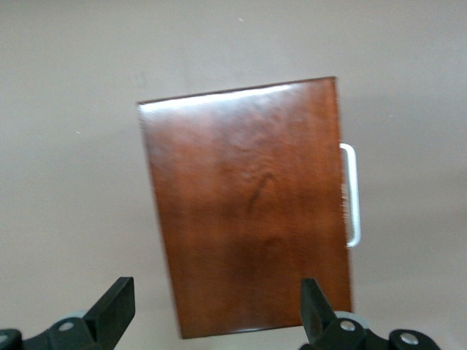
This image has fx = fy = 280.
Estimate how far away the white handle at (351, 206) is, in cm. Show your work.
Real size ≈ 21.8 cm
Endpoints: (347, 145), (354, 246)
Apparent size = sqrt((354 - 347)^2 + (246 - 145)^2) = 101 px
Depth = focal length * real size / apparent size = 280 * 21.8 / 101 = 60.4 cm
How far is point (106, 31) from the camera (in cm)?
54.3
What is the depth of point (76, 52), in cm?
54.9
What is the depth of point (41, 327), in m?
0.641
